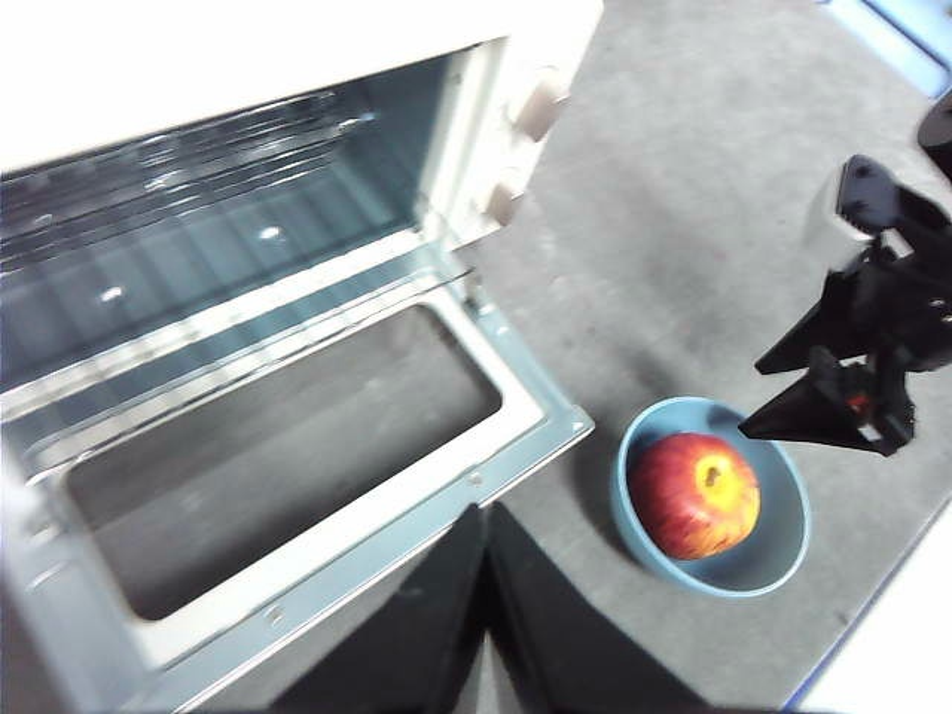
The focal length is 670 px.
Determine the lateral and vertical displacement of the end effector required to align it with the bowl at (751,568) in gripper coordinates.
154 mm right / 185 mm down
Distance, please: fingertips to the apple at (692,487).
293 mm
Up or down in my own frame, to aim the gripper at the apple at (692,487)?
down
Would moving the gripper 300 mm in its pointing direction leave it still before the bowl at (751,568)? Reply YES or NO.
NO
